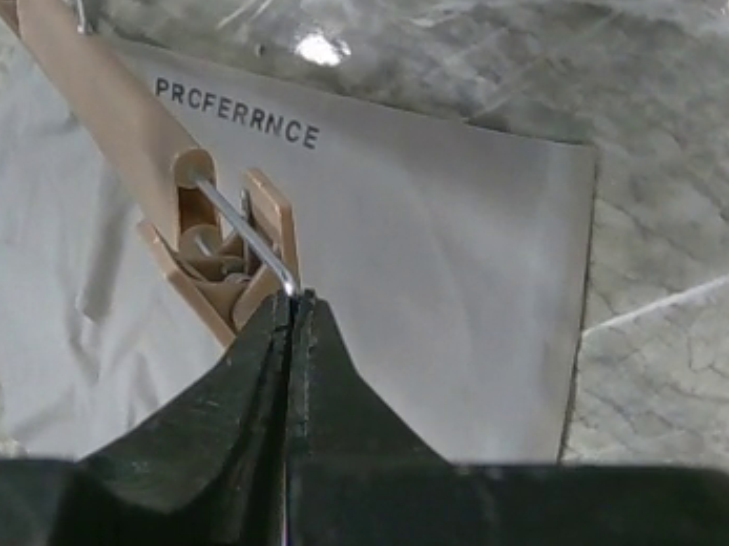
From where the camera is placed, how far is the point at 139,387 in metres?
0.350

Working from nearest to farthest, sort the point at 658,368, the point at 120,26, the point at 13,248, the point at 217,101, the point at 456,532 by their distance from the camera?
1. the point at 456,532
2. the point at 658,368
3. the point at 217,101
4. the point at 120,26
5. the point at 13,248

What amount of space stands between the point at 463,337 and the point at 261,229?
0.119 meters

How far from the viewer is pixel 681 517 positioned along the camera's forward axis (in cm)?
3.4

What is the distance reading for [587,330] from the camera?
0.249 metres

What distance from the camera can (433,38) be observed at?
0.872ft

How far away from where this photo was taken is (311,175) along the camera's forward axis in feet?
0.970

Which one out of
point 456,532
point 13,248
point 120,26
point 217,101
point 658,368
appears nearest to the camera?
point 456,532

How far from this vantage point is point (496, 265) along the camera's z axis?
0.262 metres

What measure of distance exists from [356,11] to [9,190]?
0.690 feet

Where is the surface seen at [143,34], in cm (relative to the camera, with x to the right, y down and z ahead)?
(-9.2, -9.9, 33.4)

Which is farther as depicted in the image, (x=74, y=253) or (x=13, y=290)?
(x=13, y=290)

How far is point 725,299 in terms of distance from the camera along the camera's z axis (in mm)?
229

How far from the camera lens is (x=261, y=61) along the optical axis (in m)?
0.303

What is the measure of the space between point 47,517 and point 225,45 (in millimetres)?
298

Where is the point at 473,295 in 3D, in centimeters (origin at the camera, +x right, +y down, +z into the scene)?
(3.5, 0.7, 26.7)

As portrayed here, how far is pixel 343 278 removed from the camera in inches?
11.50

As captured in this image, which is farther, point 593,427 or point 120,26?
point 120,26

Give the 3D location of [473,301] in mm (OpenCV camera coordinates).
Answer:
(35, 9, 268)

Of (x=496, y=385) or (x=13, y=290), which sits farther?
(x=13, y=290)

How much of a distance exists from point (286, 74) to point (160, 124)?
12.4 centimetres

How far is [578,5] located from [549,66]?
0.76 inches

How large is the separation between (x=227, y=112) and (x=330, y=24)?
55 mm
